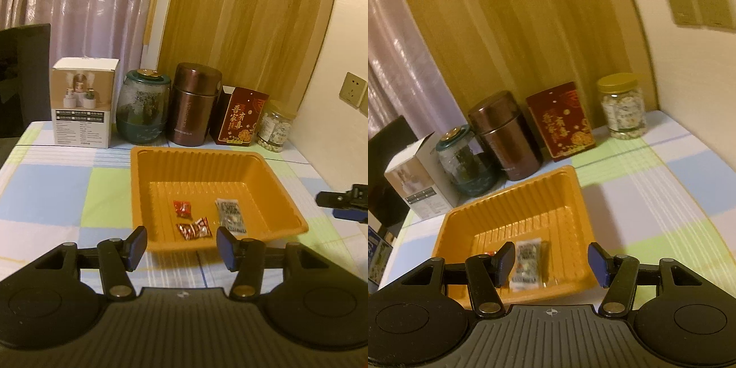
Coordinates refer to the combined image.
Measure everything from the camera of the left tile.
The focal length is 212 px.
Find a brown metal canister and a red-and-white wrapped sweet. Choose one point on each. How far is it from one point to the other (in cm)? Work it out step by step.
Brown metal canister: pixel (195, 105), depth ≈ 46.1 cm
Red-and-white wrapped sweet: pixel (194, 229), depth ≈ 32.6 cm
Difference across the image ≈ 24.8 cm
Depth difference = 46.1 − 32.6 = 13.5 cm
Distance = √(difference across the image² + depth difference²) = √(24.8² + 13.5²) = 28.2 cm
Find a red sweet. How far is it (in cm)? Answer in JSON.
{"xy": [182, 209], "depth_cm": 34.8}
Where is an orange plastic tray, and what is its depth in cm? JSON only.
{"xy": [202, 170], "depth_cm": 41.5}
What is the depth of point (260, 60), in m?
0.503
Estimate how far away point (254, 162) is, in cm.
42.5
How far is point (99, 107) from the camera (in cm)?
38.3
